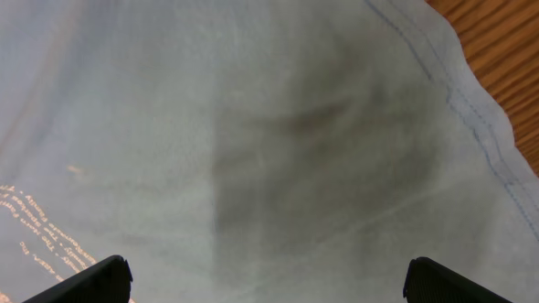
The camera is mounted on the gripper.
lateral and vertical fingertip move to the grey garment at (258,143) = 0.5 centimetres left / 1.4 centimetres up.
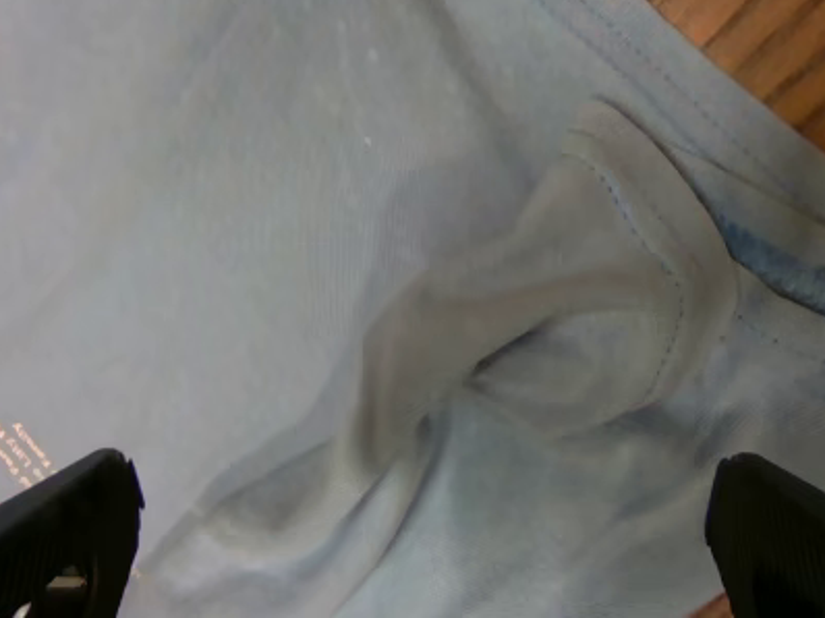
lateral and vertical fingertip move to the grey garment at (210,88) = 6.3 centimetres left / 3.0 centimetres up.
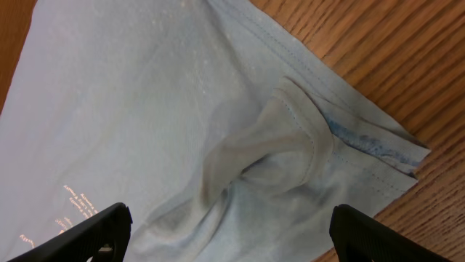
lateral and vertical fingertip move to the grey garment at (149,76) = 6.8 centimetres left / 3.1 centimetres up.
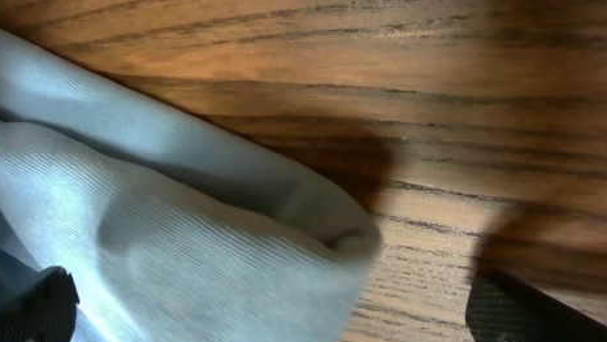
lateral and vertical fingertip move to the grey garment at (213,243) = 1.3 centimetres left / 0.9 centimetres up.
